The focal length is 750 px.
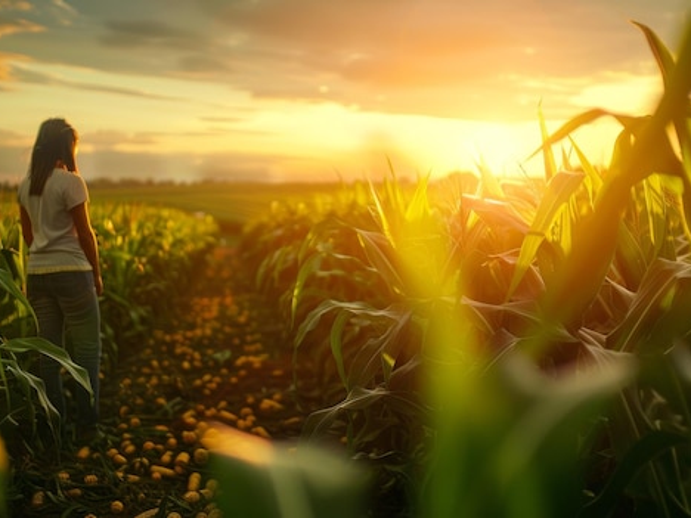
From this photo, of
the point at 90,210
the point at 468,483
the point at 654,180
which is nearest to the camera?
the point at 468,483

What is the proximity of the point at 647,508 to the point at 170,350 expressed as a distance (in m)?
5.22

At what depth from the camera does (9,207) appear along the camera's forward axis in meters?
4.26

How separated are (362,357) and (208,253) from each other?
12.9 meters

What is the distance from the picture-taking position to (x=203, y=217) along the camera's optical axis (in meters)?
18.8

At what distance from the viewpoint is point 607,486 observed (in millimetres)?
937

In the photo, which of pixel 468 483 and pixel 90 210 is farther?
pixel 90 210

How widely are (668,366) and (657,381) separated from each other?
3 centimetres

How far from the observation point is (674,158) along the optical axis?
93 cm

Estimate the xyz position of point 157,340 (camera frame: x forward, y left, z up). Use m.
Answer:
(6.25, 1.55, -0.67)

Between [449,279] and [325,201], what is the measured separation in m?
5.63

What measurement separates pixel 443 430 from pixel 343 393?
3.14 metres

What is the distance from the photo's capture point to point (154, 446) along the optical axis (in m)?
3.67

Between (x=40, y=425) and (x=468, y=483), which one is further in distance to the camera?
(x=40, y=425)

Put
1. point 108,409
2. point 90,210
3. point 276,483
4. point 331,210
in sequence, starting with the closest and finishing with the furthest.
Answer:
point 276,483 < point 108,409 < point 331,210 < point 90,210

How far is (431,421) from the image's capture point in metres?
1.68

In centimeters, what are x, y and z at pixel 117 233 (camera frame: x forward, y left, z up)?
(568, 170, 19)

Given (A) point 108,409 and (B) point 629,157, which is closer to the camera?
(B) point 629,157

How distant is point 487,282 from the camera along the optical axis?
1820mm

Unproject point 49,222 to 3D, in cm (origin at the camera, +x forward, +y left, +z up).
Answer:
(371, 144, 18)

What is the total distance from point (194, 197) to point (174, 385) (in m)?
37.3

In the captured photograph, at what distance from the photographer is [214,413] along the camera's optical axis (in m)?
4.15

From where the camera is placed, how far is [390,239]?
206cm
